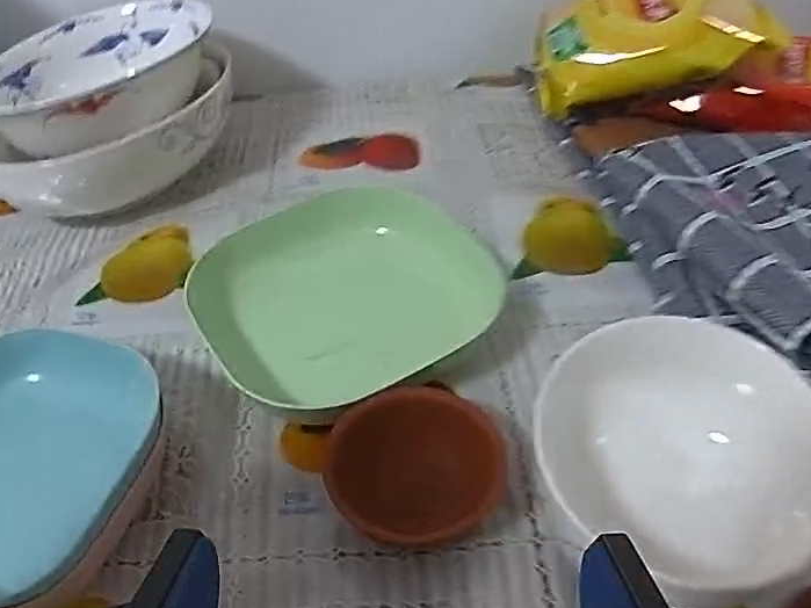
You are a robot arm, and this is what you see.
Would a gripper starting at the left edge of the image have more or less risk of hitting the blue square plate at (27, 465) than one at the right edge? More
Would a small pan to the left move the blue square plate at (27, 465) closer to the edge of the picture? No
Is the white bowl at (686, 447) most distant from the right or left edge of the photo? Left
